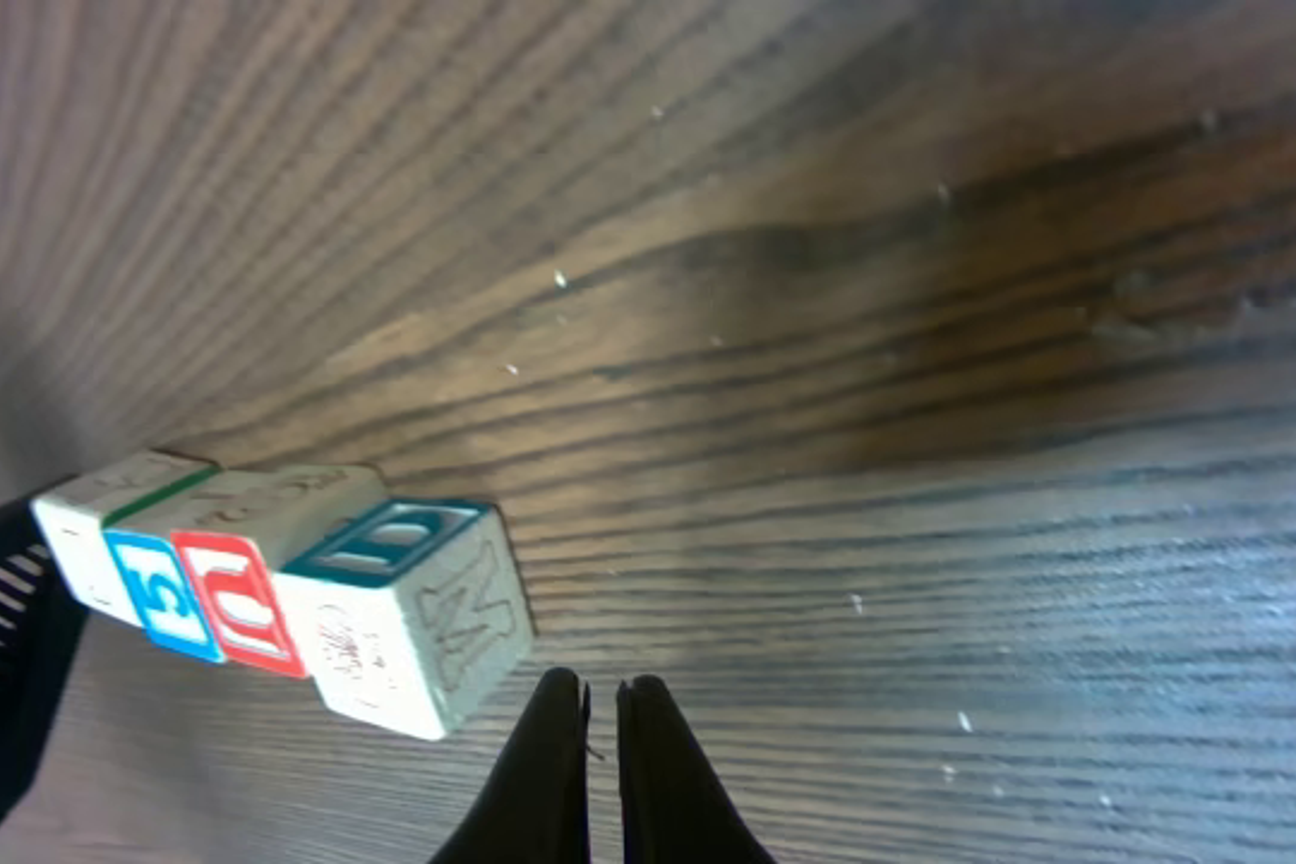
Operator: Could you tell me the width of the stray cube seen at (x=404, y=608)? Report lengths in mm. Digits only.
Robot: 40
